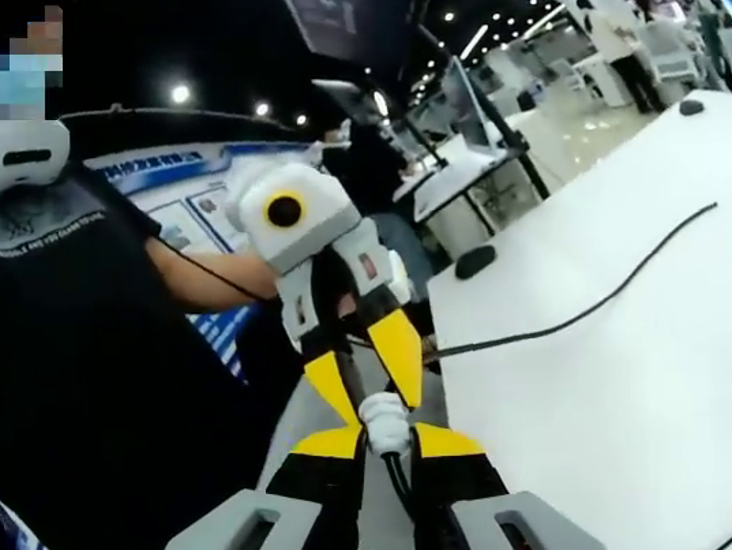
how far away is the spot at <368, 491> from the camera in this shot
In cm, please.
It's 24.6 cm away.

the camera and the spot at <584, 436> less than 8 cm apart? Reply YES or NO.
NO

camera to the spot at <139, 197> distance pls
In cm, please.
143.7 cm or so.

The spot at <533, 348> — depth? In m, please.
Roughly 0.312 m from the viewpoint.

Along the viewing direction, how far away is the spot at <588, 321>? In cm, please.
27.2 cm or so.

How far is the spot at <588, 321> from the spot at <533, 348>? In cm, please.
roughly 8.0 cm

